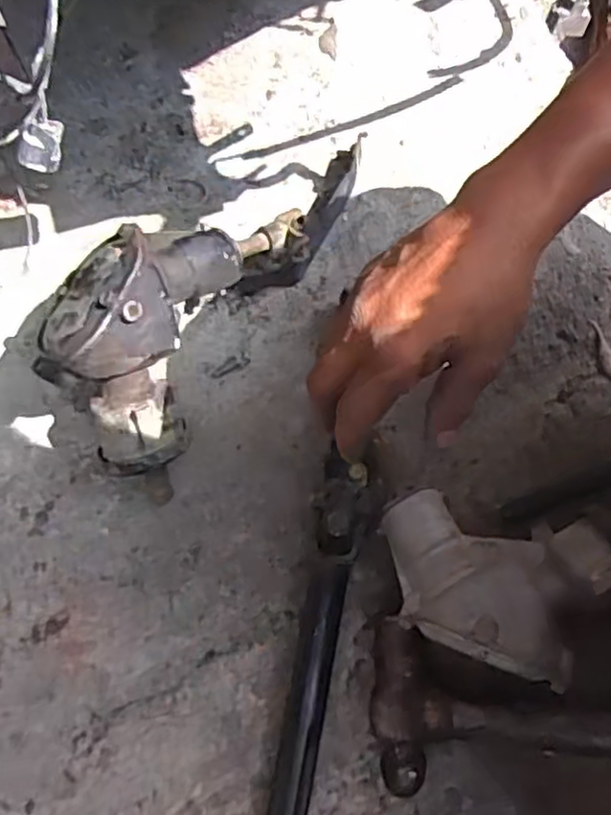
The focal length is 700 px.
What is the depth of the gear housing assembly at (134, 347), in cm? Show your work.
Edge pixels: (290, 211), (131, 473)
Actual span ≈ 23.4 cm
Span in the image = √((290 − 131)² + (473 − 211)²) = 306 px
Depth = focal length × actual span ÷ span in the image = 700 × 23.4 ÷ 306 = 53.5 cm
